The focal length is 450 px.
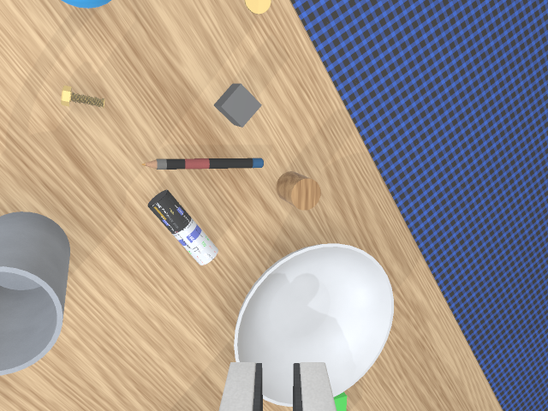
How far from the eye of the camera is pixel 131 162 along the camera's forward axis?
0.362 metres

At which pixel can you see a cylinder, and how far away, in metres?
[298, 190], 0.385 metres

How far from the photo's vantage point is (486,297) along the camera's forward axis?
183.0 centimetres

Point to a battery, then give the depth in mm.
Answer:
[183,227], 369 mm

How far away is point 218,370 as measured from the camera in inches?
17.31

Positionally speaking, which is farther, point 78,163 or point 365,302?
point 365,302

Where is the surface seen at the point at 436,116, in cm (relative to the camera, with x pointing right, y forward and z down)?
(54.9, 151.6, -30.0)

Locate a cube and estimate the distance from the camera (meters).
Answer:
(237,104), 0.358 meters

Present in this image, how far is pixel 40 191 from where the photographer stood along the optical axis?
0.342 metres

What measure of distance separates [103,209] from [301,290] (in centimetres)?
20.4

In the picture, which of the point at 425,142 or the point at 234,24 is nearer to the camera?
the point at 234,24

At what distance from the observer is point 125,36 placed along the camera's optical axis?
33.8 centimetres

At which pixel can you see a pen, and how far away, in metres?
(205, 163), 0.376 metres

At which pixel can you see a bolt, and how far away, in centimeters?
(80, 98), 32.9 centimeters

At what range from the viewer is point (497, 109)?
1.608 m

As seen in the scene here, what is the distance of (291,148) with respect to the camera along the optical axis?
411mm

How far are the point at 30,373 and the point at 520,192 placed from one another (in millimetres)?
1817

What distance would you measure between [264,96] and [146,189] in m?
0.128

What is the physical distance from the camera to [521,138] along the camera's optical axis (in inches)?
66.41

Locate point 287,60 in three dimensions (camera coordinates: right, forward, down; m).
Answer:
(0.012, 0.389, -0.126)

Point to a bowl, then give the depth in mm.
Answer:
(315, 318), 463 mm

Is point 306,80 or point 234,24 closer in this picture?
point 234,24

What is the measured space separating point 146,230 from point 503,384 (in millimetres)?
2139
